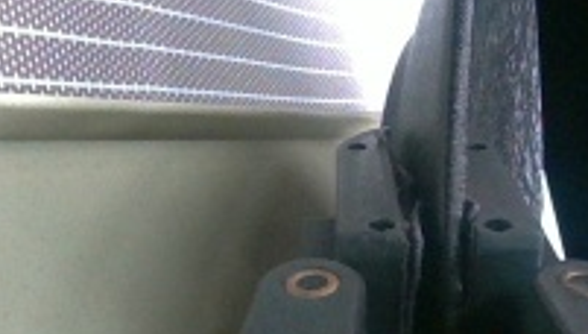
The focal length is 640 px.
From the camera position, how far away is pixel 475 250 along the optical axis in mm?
77

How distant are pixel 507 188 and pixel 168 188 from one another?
0.113 metres

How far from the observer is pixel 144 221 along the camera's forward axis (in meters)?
0.172

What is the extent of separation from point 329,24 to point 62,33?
0.139m

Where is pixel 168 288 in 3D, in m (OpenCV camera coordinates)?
(-0.033, 0.033, 0.174)

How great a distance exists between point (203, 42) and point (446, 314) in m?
0.151

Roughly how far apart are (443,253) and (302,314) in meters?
0.023

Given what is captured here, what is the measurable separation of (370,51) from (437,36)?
22.0 centimetres

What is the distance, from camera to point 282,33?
0.817 ft

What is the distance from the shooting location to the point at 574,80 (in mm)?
1116

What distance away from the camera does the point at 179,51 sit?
0.656 ft

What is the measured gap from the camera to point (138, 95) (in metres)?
0.183

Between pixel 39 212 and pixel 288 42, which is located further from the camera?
pixel 288 42

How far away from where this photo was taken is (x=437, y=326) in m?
0.081

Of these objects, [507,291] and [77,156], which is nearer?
[507,291]

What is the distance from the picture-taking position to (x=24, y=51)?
157 millimetres

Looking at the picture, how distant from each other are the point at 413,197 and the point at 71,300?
9.2cm

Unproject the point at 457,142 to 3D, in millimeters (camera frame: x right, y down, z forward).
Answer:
(23, -3, 87)

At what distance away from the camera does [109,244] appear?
0.162 metres

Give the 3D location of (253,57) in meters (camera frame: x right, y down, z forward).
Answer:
(-0.014, -0.039, 0.230)

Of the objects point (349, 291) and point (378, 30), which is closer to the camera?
point (349, 291)

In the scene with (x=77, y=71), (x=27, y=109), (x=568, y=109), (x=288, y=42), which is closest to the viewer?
(x=27, y=109)

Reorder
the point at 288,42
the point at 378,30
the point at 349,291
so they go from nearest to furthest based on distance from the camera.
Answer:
1. the point at 349,291
2. the point at 288,42
3. the point at 378,30
